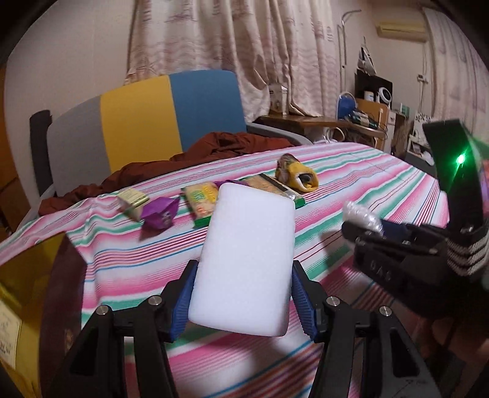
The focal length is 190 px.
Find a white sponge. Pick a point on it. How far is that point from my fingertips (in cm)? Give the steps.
Where the fingertips would meet: at (242, 263), depth ≈ 13.1 cm
White sponge: at (241, 286), depth ≈ 9.4 cm
Ahead = object depth - fingertip depth = 9.4 - 13.1 = -3.7 cm
Right of the fingertips ≈ 0.0 cm
Down from the fingertips ≈ 0.3 cm
Distance = √(ahead² + right² + down²) = √((-3.7)² + 0.0² + 0.3²) = 3.7 cm
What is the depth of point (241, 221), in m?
0.114
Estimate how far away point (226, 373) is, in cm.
9.4
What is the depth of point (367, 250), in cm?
9.8
